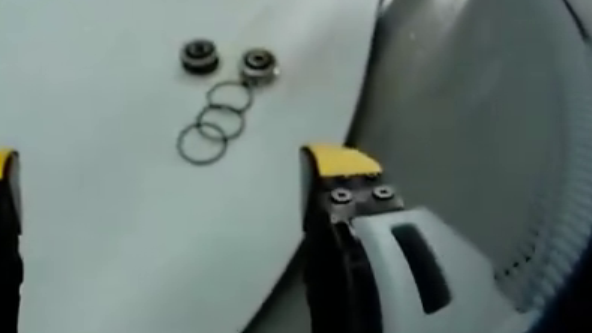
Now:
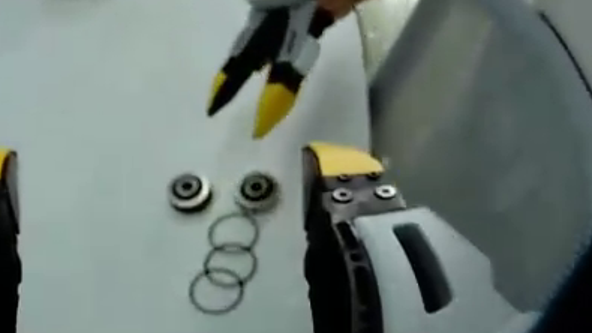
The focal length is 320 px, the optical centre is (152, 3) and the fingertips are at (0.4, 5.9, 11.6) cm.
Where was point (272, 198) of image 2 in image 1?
[270, 71]
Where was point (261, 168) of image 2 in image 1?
[265, 47]
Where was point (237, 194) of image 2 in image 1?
[241, 62]
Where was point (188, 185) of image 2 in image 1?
[200, 47]
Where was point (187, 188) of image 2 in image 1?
[199, 50]
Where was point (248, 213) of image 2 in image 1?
[246, 82]
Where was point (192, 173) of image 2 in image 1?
[206, 39]
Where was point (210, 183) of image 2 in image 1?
[219, 52]
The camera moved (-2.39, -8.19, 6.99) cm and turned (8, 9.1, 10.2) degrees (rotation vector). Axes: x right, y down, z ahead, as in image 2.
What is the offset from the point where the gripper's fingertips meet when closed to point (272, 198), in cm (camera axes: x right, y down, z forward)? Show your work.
Match in image 1: (270, 71)
Lens distortion: too large to triangulate
Depth by eye ~ 22.8 cm
Right of the camera ~ 10.5 cm
Down from the camera ~ 17.1 cm
Offset = (right, down, depth) - fingertips = (10.5, 17.1, 22.8) - (0.4, 5.9, 11.6) = (10.1, 11.2, 11.2) cm
If I closed now, would that point be between the fingertips? no
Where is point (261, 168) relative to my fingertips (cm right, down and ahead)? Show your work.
Match in image 1: (265, 47)
Lens distortion: too large to triangulate
Depth by eye ~ 27.8 cm
Right of the camera ~ 11.0 cm
Down from the camera ~ 16.6 cm
Offset = (right, down, depth) - fingertips = (11.0, 16.6, 27.8) - (0.4, 5.9, 11.6) = (10.6, 10.7, 16.2) cm
If I closed now, would that point be between the fingertips? no
